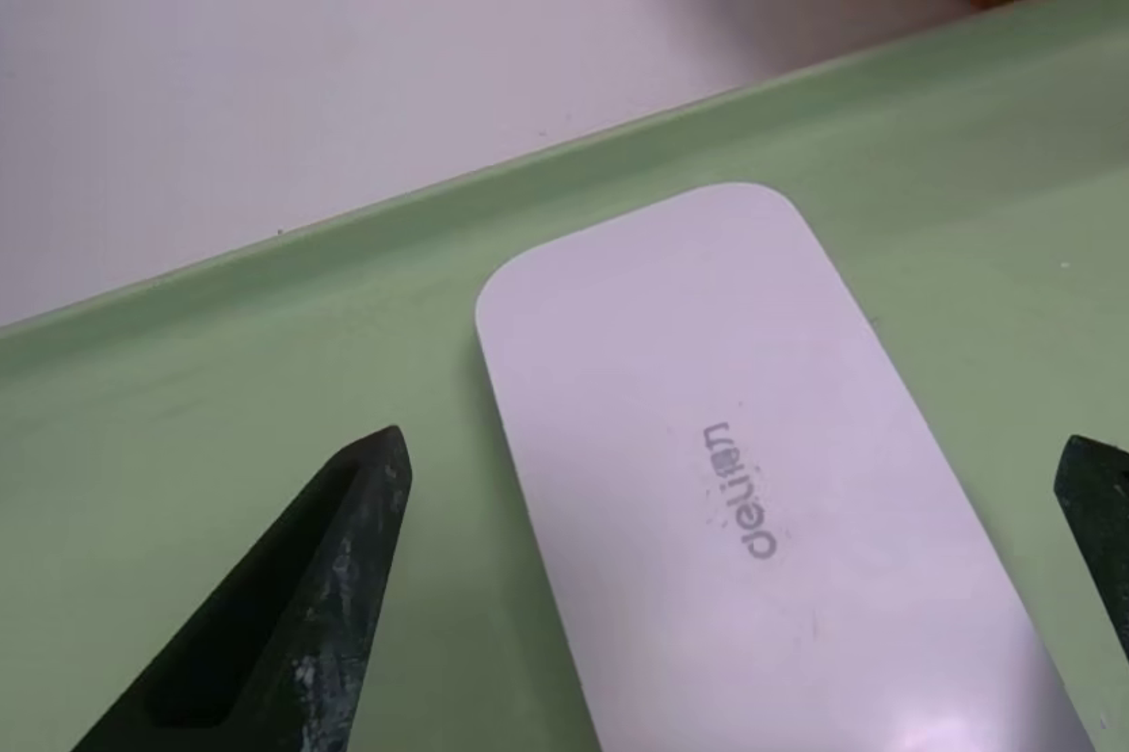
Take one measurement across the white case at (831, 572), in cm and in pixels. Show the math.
Physical size ≈ 6.0 cm
Endpoints: (573, 659), (980, 523)
Apparent size = sqrt((980 - 573)^2 + (659 - 523)^2) = 429 px
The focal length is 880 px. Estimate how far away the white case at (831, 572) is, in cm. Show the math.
Depth = focal length * physical size / apparent size = 880 * 6.0 / 429 = 12.3 cm
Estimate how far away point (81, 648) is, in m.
0.165
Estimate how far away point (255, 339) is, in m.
0.191
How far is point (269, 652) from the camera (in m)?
0.081
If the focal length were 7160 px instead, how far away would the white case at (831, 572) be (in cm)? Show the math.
Depth = focal length * physical size / apparent size = 7160 * 6.0 / 429 = 100.1 cm
